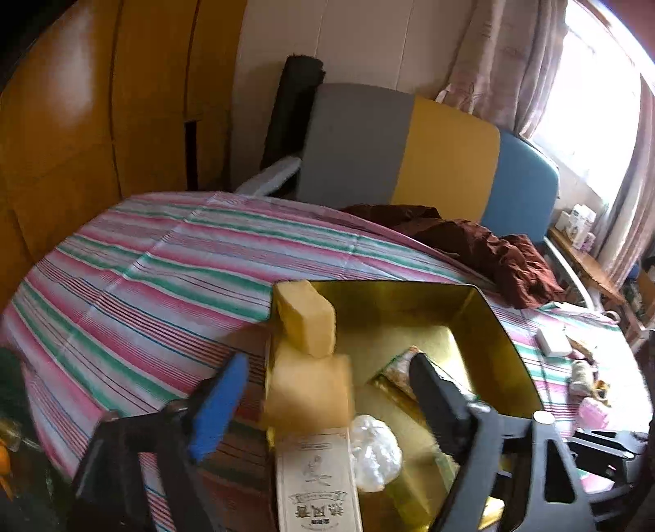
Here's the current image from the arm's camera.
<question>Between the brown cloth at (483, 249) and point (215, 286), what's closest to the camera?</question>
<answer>Point (215, 286)</answer>
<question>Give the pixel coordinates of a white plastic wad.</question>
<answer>(374, 450)</answer>
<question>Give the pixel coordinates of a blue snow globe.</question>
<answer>Not in this picture</answer>
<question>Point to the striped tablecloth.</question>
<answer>(163, 278)</answer>
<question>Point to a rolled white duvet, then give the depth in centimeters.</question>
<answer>Rolled white duvet not found</answer>
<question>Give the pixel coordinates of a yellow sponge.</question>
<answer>(307, 393)</answer>
